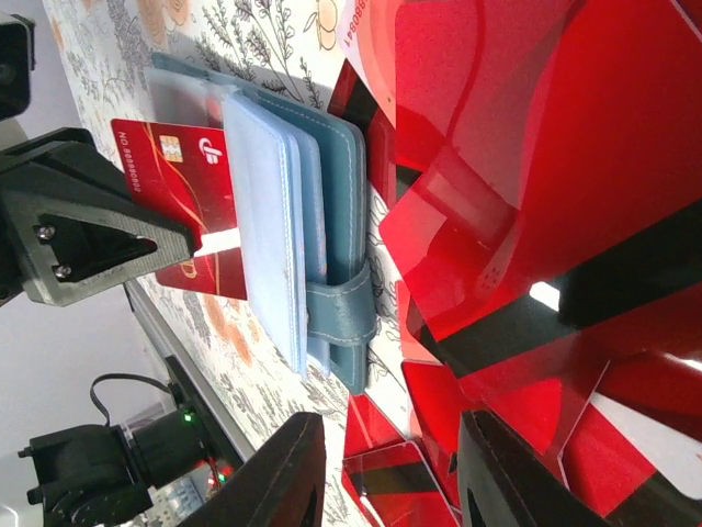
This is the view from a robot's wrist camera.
Between the surface at [27, 436] and the surface at [663, 313], the greater distance from the camera belongs to the surface at [27, 436].
From the lens, the surface at [412, 206] is about 0.119 metres away.
Straight-line distance, the surface at [644, 435] to the surface at [27, 436]: 0.855 metres.
Comparing how far the surface at [289, 390] and the surface at [644, 435] are from the camera, the farther is the surface at [289, 390].
